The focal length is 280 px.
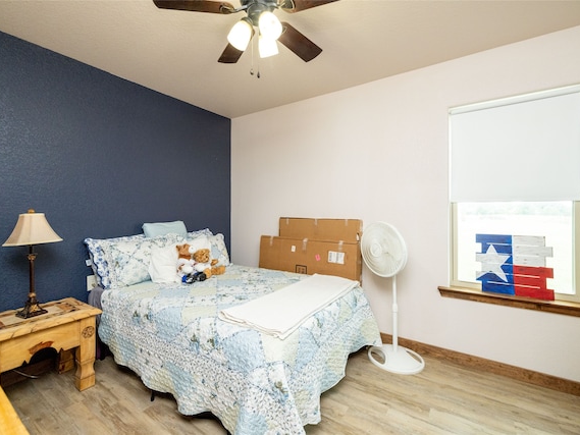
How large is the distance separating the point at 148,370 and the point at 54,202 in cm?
153

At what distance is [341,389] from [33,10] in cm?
324

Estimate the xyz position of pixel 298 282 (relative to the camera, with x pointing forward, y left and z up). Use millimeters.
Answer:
(2395, -67, -556)

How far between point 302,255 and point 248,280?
711 millimetres

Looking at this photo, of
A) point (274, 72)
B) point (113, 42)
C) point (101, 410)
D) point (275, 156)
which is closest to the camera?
point (101, 410)

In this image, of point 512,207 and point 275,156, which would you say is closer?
point 512,207

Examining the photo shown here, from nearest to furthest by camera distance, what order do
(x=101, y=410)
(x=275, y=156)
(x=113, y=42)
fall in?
(x=101, y=410) → (x=113, y=42) → (x=275, y=156)

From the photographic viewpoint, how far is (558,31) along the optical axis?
2029 mm

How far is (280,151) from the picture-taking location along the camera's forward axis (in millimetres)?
3377

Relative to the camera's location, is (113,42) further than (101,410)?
Yes

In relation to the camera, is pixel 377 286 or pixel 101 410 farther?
pixel 377 286

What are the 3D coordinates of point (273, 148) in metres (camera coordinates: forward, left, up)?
(3.43, 0.20, 0.85)

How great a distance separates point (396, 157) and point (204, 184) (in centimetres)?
222

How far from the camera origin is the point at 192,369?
5.33 ft

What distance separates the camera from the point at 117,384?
2.00 m

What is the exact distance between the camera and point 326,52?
7.31ft

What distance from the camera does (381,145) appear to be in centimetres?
272

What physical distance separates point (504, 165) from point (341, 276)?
5.24ft

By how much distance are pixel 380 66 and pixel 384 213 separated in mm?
1303

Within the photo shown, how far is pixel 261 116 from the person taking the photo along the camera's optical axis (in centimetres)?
353

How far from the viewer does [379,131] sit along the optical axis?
8.94ft

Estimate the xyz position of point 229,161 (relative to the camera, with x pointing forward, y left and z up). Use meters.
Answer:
(3.82, 0.83, 0.77)

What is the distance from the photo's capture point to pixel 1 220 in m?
1.94
